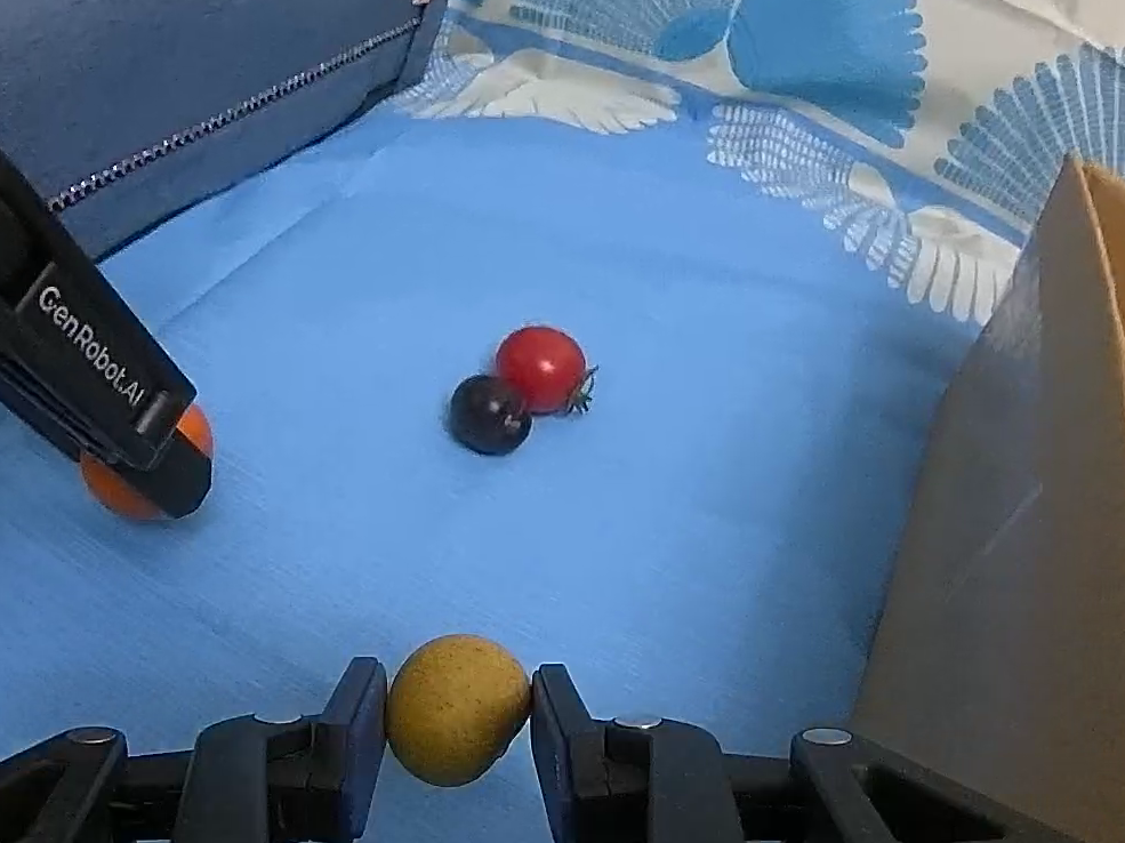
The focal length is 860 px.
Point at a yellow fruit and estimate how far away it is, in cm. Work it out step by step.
Location: (458, 703)
Edge pixels: (405, 766), (502, 649)
Size in the image = √((502 - 405)² + (766 - 649)²) = 152 px
Physical size ≈ 2.5 cm
Distance = focal length × physical size / size in the image = 860 × 2.5 / 152 = 14.1 cm
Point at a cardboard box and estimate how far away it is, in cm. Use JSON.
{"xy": [1036, 625], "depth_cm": 14.1}
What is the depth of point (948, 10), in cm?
40.3
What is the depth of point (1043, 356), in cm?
21.3
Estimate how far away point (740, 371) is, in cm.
34.3
